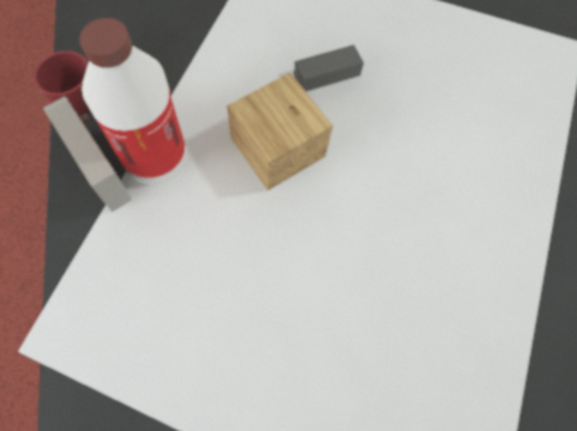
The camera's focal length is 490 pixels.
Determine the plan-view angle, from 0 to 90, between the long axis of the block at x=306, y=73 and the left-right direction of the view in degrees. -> 20
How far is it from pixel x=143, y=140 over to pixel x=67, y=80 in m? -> 0.161
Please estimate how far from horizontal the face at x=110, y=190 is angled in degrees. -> 90
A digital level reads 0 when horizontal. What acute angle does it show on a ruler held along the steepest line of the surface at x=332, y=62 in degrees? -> 1
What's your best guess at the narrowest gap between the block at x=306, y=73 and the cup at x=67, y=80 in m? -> 0.190
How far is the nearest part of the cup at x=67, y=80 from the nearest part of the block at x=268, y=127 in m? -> 0.132
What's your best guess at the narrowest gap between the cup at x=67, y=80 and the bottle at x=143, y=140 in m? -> 0.048
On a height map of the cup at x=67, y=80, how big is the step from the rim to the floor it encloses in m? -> 0.042
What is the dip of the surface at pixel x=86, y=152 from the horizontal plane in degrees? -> 0
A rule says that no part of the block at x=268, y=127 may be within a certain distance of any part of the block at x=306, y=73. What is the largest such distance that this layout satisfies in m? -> 0.022
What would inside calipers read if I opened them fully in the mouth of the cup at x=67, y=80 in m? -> 0.045
